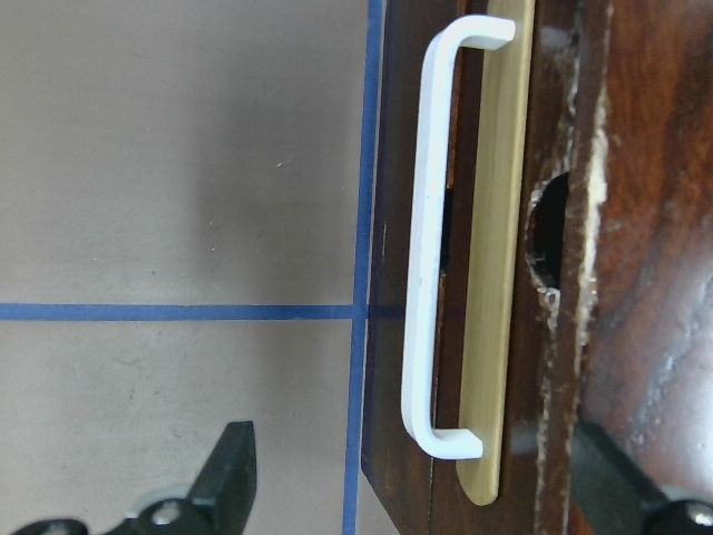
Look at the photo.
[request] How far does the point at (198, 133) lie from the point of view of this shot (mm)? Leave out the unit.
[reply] 316
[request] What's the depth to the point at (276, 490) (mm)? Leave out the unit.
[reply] 348
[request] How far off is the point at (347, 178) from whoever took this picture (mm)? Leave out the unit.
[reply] 343
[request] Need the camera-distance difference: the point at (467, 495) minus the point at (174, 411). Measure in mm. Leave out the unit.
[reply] -117
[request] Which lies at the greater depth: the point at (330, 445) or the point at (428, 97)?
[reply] point at (330, 445)
